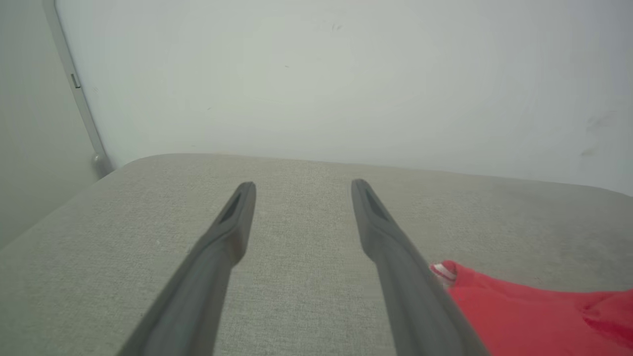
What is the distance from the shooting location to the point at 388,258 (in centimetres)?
7.0

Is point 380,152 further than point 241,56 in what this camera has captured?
Yes

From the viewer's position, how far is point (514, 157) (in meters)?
0.681

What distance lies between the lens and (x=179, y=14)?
55.4 centimetres

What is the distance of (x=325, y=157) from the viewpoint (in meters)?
0.701

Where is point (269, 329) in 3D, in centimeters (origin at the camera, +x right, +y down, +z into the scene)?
(-3.9, 13.8, 20.4)

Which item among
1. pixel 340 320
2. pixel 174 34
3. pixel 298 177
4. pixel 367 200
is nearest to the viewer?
pixel 367 200

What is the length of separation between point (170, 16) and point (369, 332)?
0.721 metres

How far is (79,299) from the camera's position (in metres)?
0.214

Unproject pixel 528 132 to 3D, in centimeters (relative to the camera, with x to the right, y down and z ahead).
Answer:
(58.1, -9.8, 64.6)

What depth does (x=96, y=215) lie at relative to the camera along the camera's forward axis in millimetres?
318

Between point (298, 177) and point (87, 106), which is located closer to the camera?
point (298, 177)

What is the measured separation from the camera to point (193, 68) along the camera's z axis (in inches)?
23.99

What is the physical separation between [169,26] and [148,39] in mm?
67

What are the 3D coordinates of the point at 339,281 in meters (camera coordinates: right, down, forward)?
(0.024, 0.116, 0.248)

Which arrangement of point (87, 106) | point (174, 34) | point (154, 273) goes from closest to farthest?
point (154, 273), point (174, 34), point (87, 106)

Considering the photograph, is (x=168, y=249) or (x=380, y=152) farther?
(x=380, y=152)

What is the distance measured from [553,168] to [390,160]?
489 millimetres

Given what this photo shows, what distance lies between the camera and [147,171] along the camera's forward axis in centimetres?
43.2

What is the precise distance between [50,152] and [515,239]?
982 millimetres

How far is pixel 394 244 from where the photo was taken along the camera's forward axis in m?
0.072

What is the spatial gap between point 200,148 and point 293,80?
0.342 metres

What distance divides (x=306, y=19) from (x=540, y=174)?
79.4cm
